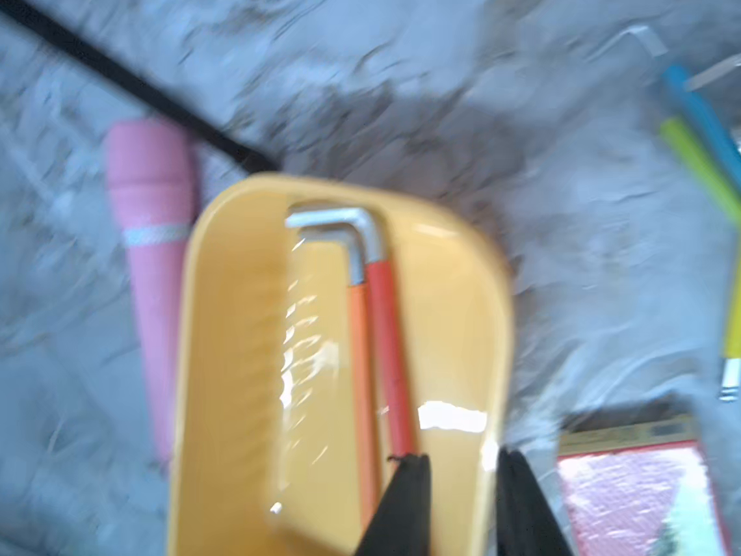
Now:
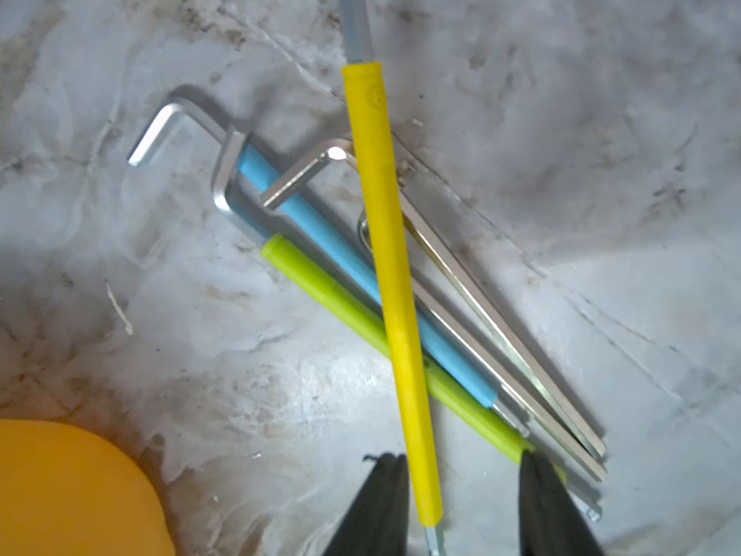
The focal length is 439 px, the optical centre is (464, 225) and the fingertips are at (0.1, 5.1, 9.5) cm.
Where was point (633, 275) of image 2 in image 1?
out of view
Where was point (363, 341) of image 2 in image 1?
[717, 204]
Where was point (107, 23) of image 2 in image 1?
out of view
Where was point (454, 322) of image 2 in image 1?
out of view
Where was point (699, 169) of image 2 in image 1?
out of view
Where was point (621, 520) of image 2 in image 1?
out of view
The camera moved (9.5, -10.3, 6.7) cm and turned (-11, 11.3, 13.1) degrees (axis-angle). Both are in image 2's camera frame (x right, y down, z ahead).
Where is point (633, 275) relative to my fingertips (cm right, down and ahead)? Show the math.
In image 1: out of view, so can't triangulate
Depth by eye ≈ 13.1 cm
Right of the camera = (x - centre x) · depth / focal length = (633 - 464) · 13.1 / 439 = 5.0 cm
Down from the camera = (y - centre y) · depth / focal length = (275 - 225) · 13.1 / 439 = 1.5 cm
Offset = (right, down, depth) - fingertips = (5.0, 1.5, 13.1) - (0.1, 5.1, 9.5) = (4.9, -3.6, 3.6) cm
Between the fingers? no
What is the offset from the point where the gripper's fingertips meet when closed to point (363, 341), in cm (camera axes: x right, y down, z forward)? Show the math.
In image 1: (717, 204)
Lens distortion: small
With the camera's turn undone = (717, 204) rotated by (11, -11.3, -13.1) degrees = (600, 78)
Shift in y = 78 - 341 = -263 px
Pixels from centre = 78 - 225 = -147 px
Depth = (focal length · move down - pixels from centre · move ahead) / shift = (439 · (-10.3) - (-147) · 6.7) / (-263) = (-4521.7 - (-984.9)) / (-263) = -3536.8 / (-263) = 13.4 cm
Right of the camera ≈ -3.1 cm
Down from the camera ≈ 3.3 cm
Offset = (right, down, depth) - fingertips = (-3.1, 3.3, 13.4) - (0.1, 5.1, 9.5) = (-3.2, -1.8, 3.9) cm
Between the fingers? no
